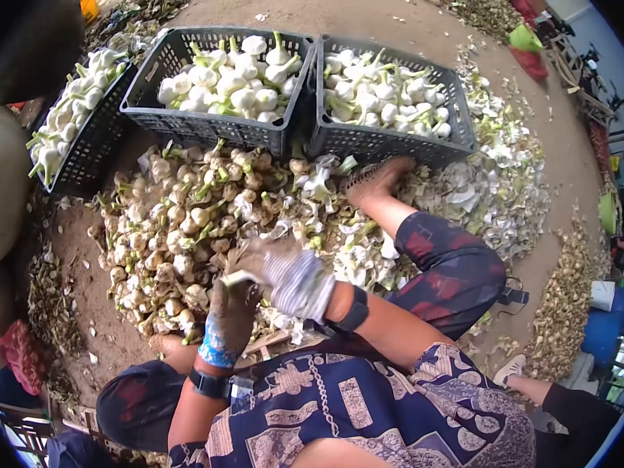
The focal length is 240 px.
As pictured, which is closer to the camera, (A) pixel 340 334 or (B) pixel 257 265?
(B) pixel 257 265

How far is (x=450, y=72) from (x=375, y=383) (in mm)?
798

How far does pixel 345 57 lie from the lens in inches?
18.69

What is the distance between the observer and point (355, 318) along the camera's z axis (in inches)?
11.73

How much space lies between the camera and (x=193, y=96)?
453mm

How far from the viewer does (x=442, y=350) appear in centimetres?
26.4

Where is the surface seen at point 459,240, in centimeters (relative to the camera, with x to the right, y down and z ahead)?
(28.3, 1.2, 40.0)

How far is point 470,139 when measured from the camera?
0.51 meters

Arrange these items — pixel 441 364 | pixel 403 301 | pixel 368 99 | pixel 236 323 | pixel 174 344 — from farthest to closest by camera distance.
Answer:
pixel 174 344 → pixel 368 99 → pixel 403 301 → pixel 236 323 → pixel 441 364

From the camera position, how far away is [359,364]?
283 mm

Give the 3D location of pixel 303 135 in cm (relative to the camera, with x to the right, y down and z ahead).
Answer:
(-2.4, -29.1, 66.9)

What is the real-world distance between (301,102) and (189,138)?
0.35 meters

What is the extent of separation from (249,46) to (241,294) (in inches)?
21.93

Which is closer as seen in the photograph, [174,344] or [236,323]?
[236,323]

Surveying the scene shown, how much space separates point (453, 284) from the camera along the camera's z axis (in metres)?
0.37

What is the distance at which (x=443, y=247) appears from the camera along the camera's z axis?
41.7cm

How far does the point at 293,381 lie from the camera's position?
277mm

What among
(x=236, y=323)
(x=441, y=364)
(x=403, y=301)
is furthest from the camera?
(x=403, y=301)

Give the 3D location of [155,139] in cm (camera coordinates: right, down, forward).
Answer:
(-48.0, -29.3, 58.0)

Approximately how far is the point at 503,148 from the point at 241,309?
868 millimetres

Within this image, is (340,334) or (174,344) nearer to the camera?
(340,334)

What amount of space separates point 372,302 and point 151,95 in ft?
2.39

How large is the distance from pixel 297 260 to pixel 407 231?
304 millimetres
